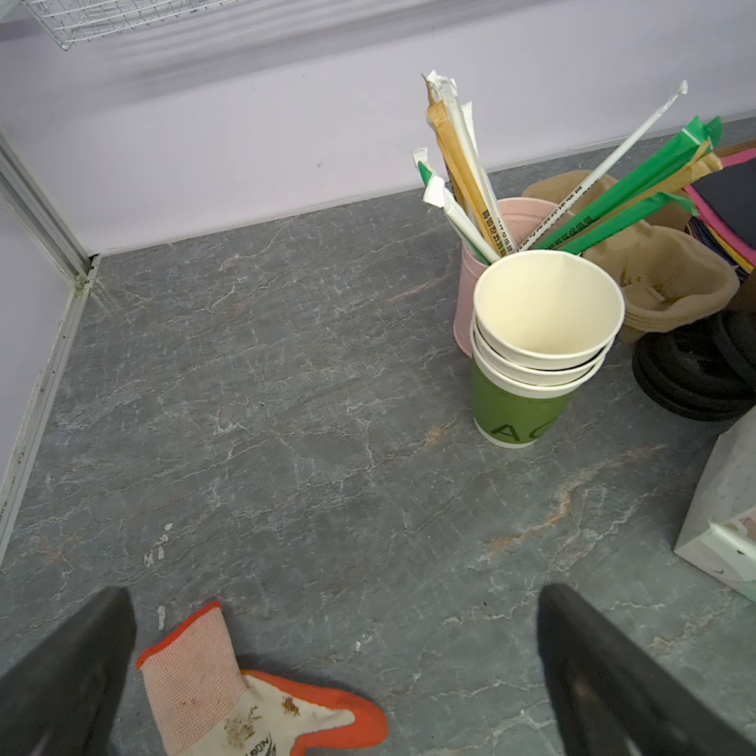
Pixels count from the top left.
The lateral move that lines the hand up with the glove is 7 cm to the left.
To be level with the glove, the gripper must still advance 10 cm.
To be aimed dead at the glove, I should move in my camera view down.
